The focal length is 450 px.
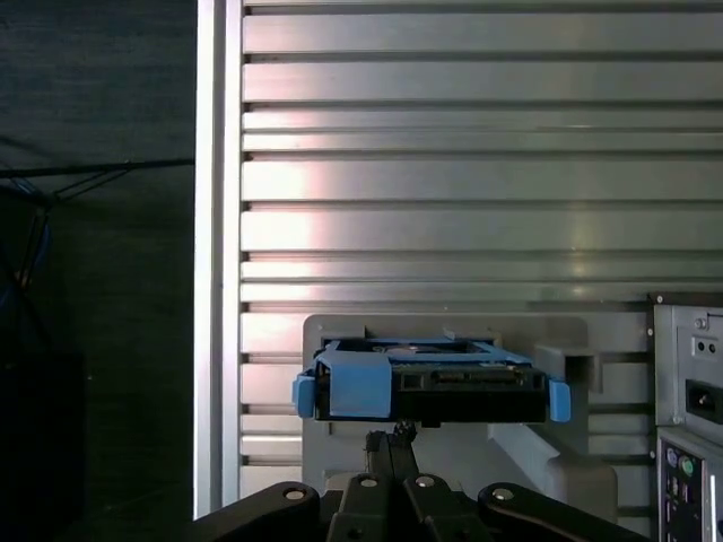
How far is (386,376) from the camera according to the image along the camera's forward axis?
0.190 metres

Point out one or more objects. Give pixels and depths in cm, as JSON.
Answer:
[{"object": "disk", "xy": [429, 379], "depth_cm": 19.4}]

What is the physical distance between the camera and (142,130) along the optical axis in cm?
120.8

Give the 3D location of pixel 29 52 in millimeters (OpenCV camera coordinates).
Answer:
(-918, -618, 1223)

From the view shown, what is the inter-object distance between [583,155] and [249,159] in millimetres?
265

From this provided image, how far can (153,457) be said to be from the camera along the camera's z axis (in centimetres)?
117.1

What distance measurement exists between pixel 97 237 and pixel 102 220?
0.047m

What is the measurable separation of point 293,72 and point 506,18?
17.5 centimetres

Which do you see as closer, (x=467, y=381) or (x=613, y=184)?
(x=467, y=381)

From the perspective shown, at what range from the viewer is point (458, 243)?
35.0 cm

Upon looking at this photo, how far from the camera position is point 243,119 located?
35.5 centimetres

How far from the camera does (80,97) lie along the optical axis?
1217mm

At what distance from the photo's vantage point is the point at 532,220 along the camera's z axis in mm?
350

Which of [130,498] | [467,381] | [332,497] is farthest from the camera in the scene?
[130,498]

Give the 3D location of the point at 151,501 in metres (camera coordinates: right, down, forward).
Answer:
(-0.554, 0.597, 1.167)

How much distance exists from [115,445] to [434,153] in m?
1.215

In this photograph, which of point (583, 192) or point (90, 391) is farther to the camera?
point (90, 391)

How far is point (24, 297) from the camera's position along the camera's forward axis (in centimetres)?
109.3
